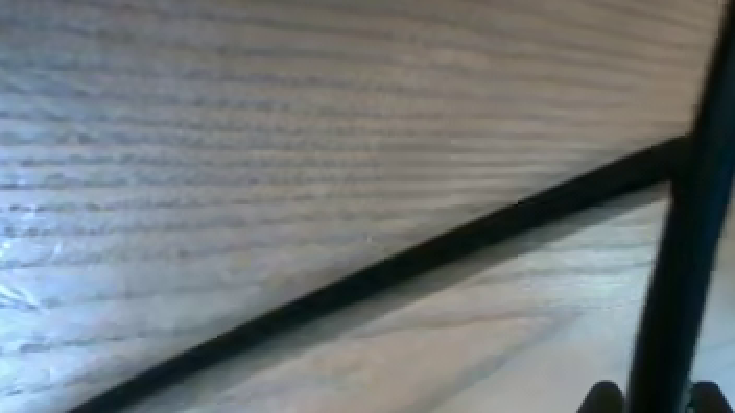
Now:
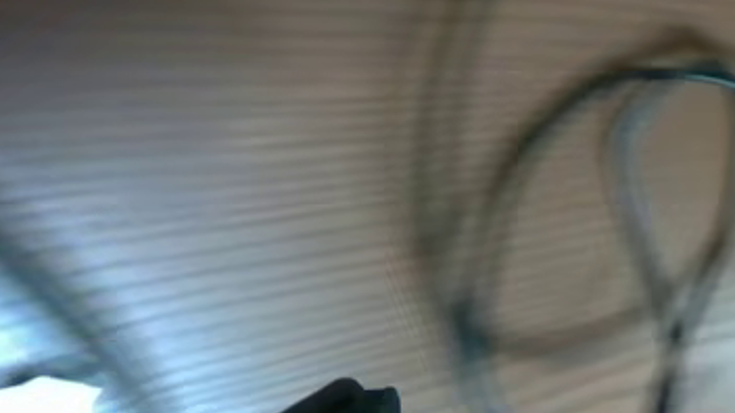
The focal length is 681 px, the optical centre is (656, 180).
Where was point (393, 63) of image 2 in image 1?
out of view
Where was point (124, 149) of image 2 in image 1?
out of view
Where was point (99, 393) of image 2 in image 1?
out of view
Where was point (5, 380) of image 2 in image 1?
out of view
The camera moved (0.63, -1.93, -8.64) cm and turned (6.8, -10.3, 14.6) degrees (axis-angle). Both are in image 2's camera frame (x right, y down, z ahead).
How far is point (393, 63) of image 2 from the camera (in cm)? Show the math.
Same point in image 1: out of view, so can't triangulate
Depth by eye ≈ 18.0 cm
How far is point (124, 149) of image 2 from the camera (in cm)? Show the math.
Same point in image 1: out of view, so can't triangulate
Depth by eye ≈ 14.2 cm
